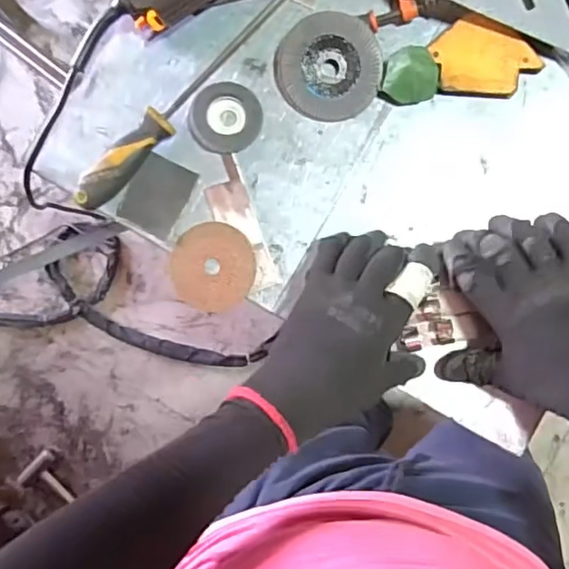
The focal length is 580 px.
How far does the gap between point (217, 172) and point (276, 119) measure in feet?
0.252

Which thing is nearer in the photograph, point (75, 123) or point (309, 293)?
point (309, 293)

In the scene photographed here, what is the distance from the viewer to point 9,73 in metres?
1.592

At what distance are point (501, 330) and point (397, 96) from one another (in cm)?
23.3

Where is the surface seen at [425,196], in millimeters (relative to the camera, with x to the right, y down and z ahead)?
(136, -85, 543)

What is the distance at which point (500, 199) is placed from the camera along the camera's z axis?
1.728 feet

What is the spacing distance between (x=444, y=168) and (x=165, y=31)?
0.302 meters

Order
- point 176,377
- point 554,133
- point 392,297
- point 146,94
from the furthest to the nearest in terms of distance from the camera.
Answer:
point 176,377 > point 146,94 > point 554,133 > point 392,297

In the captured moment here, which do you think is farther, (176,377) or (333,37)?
(176,377)

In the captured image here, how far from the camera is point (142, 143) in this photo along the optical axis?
1.832ft

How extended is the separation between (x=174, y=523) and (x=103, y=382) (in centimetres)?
120.0

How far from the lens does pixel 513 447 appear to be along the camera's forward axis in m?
0.522

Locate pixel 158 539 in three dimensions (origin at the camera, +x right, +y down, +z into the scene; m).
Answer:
(-0.082, 0.171, 0.410)

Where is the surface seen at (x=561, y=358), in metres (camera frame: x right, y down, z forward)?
(0.213, 0.057, 0.426)

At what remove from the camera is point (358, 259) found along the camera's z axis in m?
0.503

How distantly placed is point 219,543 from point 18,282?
50.47 inches

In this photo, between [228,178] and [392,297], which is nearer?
[392,297]

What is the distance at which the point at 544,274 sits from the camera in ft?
1.509

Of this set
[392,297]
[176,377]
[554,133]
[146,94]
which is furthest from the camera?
[176,377]

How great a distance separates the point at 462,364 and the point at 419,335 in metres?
0.053

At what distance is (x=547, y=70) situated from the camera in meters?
0.520

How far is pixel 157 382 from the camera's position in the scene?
5.012ft

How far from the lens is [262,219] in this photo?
22.15 inches
